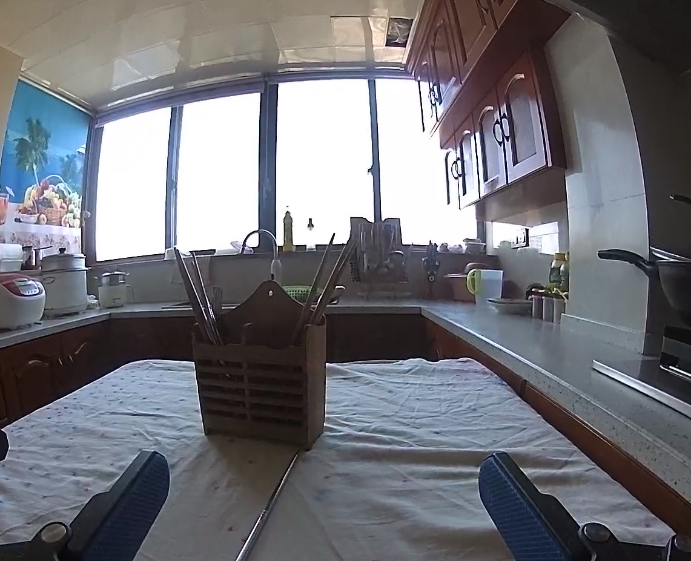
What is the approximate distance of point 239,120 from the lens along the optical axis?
2.257 m

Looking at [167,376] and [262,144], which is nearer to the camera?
[167,376]

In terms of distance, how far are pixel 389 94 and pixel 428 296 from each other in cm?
137.3

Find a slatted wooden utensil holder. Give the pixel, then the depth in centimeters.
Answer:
(259, 381), 39.0 centimeters

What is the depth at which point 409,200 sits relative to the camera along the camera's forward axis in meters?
2.241

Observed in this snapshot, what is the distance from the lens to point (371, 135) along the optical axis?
2246 mm

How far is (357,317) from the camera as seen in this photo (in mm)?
1494

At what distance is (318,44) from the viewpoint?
6.221ft

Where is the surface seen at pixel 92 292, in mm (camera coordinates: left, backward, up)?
(1585, -1968, -13)

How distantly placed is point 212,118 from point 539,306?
2238 millimetres

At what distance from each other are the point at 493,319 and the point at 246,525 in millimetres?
1018

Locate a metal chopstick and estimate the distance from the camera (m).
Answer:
(259, 525), 0.236 m

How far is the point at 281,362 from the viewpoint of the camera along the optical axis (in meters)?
0.383

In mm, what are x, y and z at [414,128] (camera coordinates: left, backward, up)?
(-447, -2243, 990)

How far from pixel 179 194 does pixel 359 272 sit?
1.341m

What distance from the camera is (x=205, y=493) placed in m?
0.276

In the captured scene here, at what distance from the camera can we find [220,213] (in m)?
2.259

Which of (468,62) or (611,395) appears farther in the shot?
(468,62)

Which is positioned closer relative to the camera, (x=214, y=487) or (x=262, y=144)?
(x=214, y=487)
